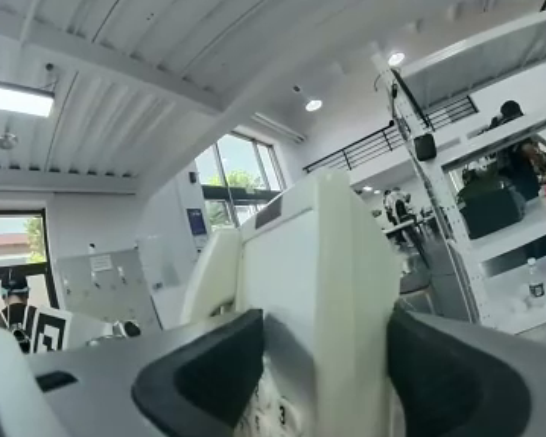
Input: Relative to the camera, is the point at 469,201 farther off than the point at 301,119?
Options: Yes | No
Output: No
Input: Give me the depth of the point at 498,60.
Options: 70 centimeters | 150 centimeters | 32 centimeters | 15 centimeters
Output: 70 centimeters
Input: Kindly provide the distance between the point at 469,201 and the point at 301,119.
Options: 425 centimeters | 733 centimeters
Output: 733 centimeters
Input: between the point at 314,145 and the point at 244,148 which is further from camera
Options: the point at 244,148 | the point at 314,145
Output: the point at 314,145
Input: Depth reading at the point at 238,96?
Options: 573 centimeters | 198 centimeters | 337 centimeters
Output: 198 centimeters
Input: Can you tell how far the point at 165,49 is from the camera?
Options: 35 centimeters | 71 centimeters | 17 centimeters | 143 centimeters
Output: 143 centimeters
